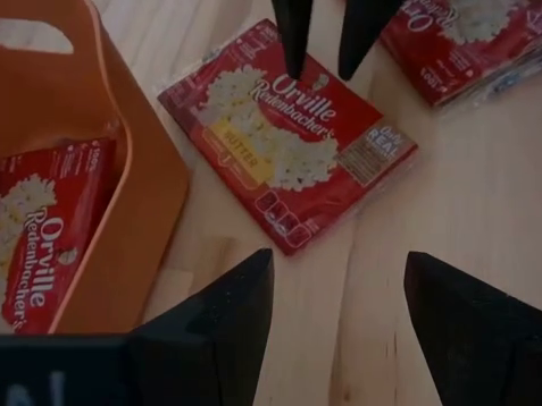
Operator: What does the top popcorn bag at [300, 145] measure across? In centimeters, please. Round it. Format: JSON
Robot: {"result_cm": 10}
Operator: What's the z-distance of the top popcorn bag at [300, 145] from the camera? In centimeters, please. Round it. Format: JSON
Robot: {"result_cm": 23}
